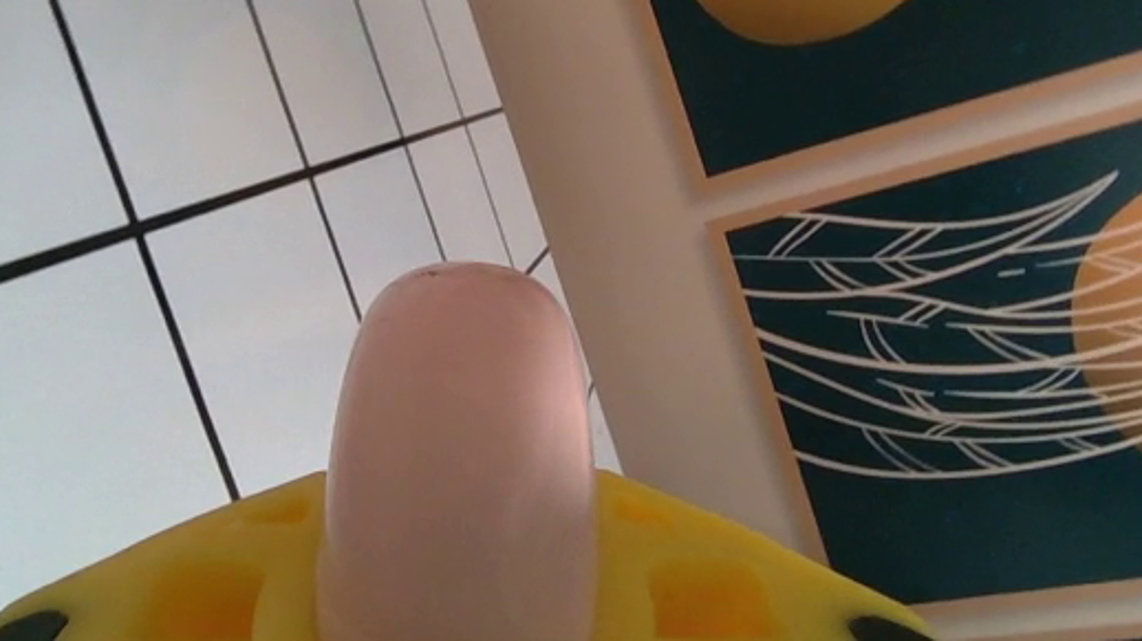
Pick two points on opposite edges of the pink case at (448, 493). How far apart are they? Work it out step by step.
True span ≈ 1.9 cm
Endpoints: (327, 493), (594, 493)
Span in the image = 594 − 327 = 267 px
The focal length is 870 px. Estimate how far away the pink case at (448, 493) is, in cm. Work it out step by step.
Distance from the camera = focal length × true span ÷ span in the image = 870 × 1.9 ÷ 267 = 6.2 cm
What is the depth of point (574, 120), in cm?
65.4
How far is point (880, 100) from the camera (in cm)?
59.3
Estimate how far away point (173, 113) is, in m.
0.255
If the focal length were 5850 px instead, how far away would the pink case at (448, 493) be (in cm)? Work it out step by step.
Distance from the camera = focal length × true span ÷ span in the image = 5850 × 1.9 ÷ 267 = 41.6 cm
